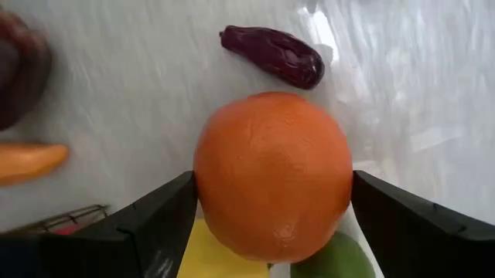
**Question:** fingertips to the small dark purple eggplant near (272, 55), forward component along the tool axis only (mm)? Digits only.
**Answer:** 31

